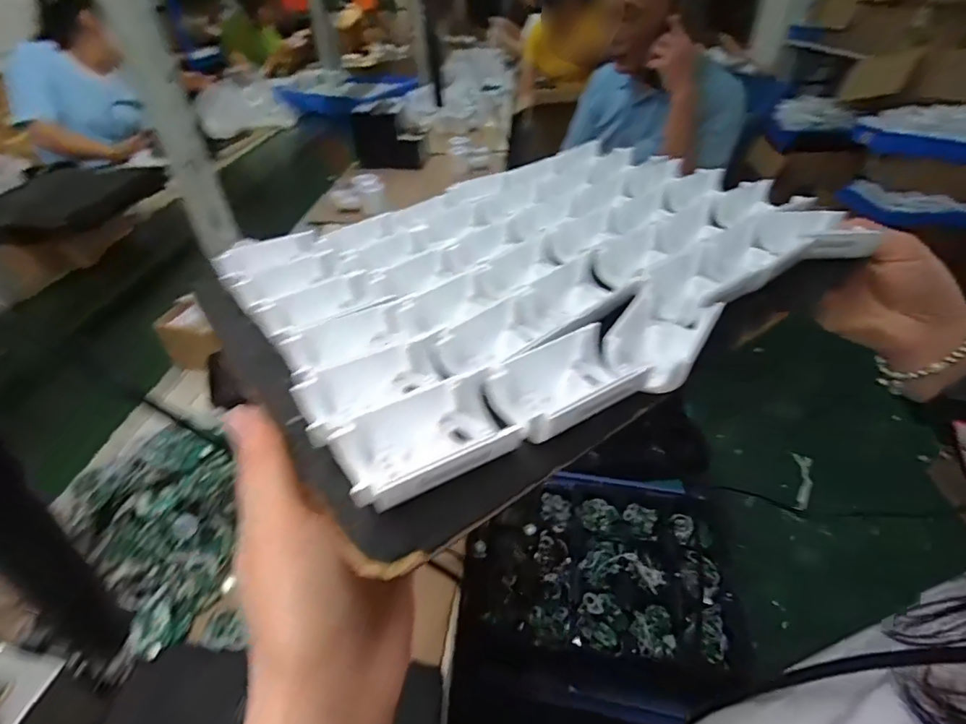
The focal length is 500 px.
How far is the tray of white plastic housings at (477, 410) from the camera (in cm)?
29.8
